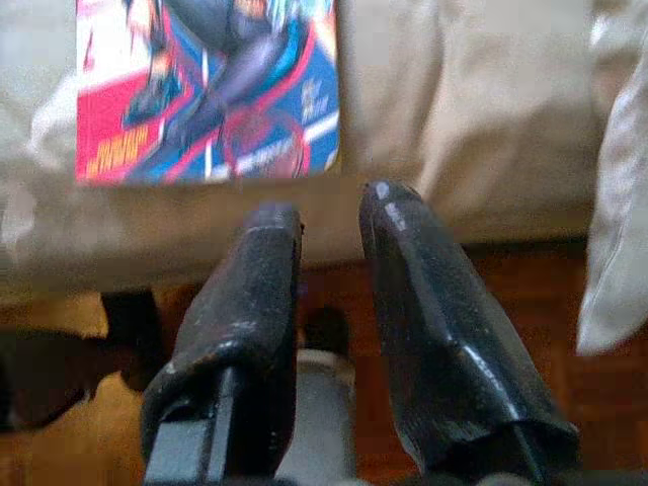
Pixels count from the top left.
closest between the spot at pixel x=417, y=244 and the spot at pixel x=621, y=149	The spot at pixel x=417, y=244.
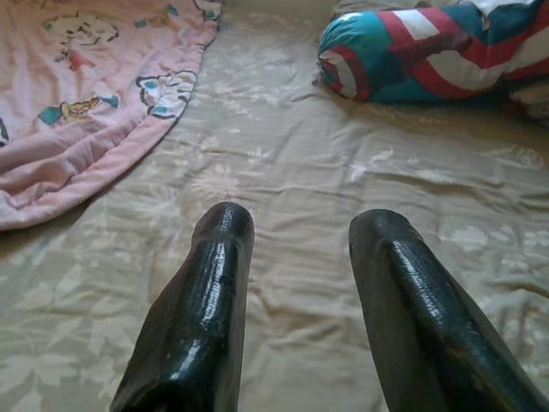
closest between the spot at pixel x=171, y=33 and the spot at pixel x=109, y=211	The spot at pixel x=109, y=211.
